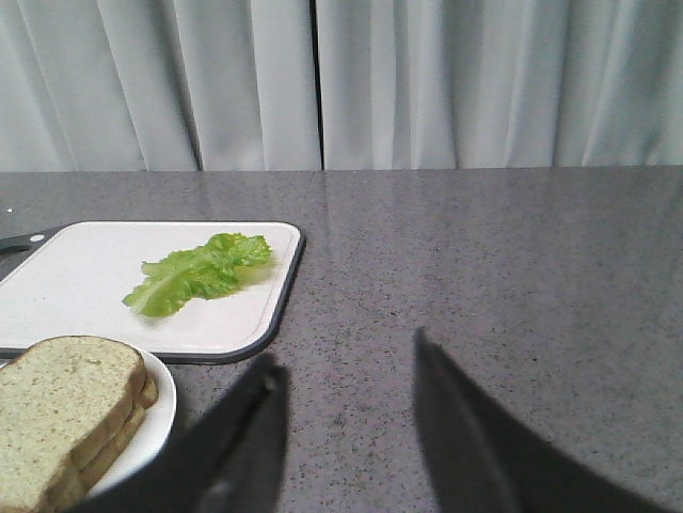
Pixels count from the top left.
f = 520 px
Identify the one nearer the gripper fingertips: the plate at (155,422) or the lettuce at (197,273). That's the plate.
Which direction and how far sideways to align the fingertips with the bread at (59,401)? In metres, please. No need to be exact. It's 0.18 m left.
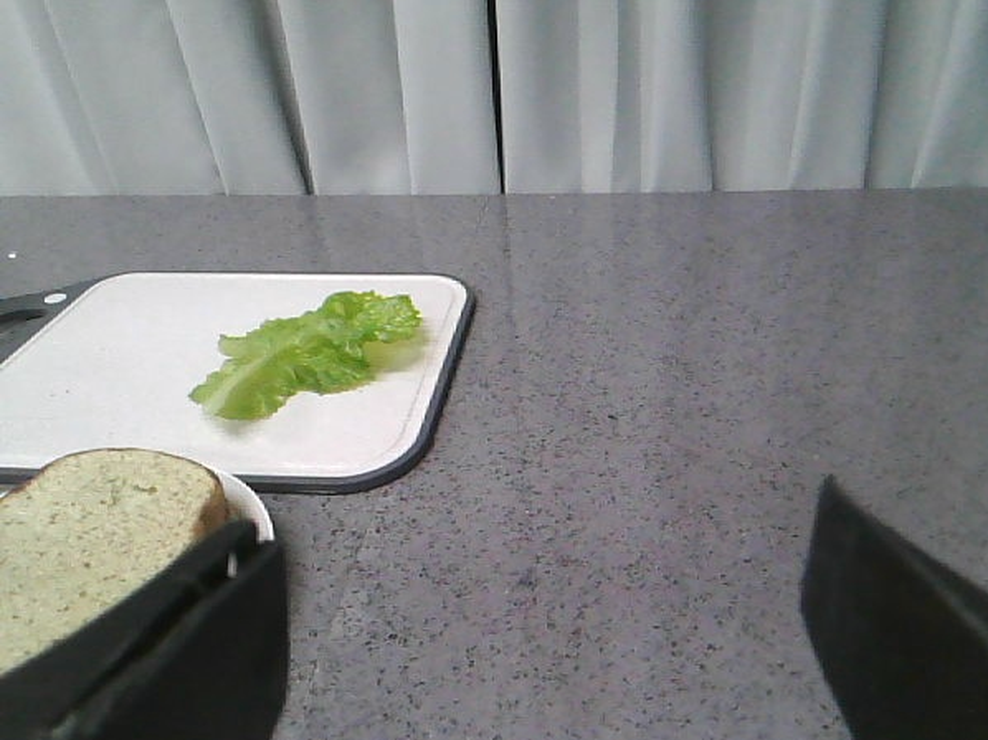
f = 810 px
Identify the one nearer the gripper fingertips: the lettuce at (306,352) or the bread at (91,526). That's the bread.
